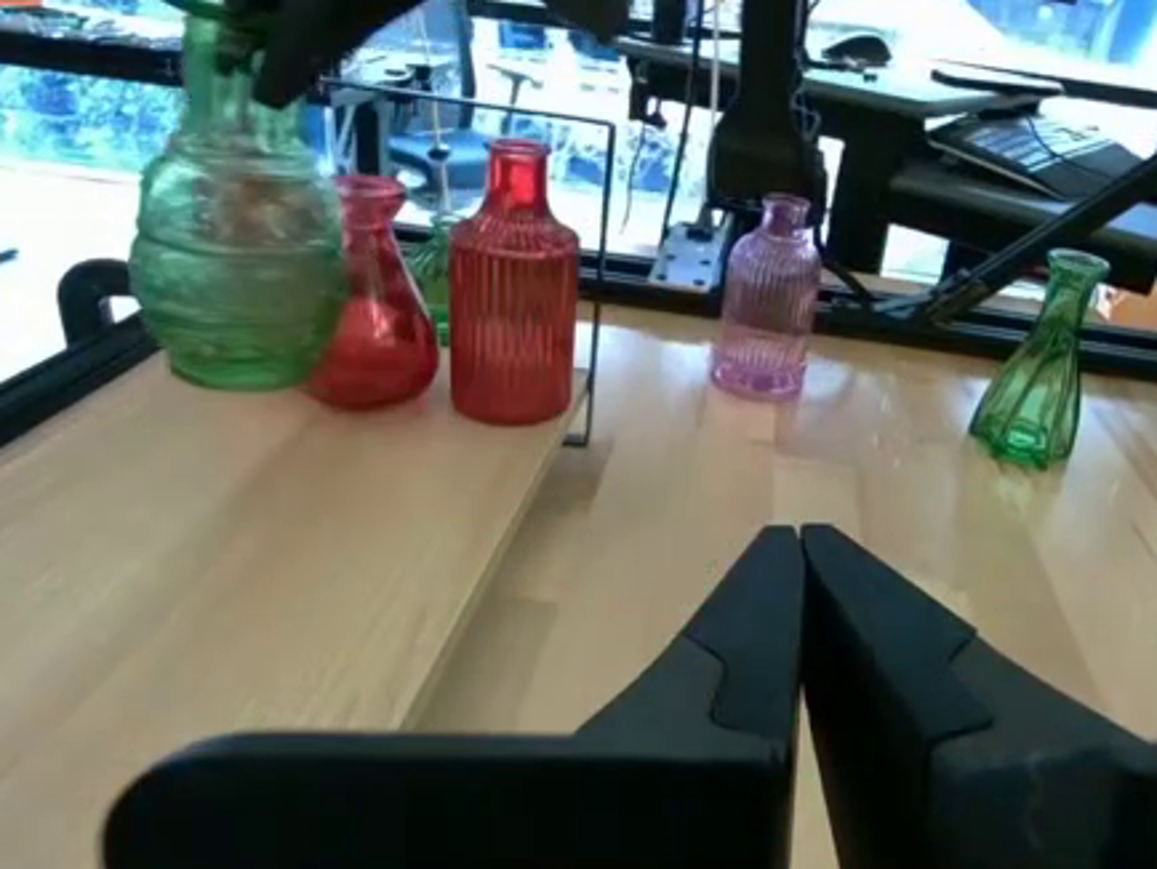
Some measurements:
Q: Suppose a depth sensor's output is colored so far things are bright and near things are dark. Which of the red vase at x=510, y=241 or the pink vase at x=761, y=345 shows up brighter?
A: the pink vase
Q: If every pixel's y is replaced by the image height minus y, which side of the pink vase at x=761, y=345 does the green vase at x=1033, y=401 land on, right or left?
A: right
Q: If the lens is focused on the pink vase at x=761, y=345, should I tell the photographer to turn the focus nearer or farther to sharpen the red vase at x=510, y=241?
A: nearer
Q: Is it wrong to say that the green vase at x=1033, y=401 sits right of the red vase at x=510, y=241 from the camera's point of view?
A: no
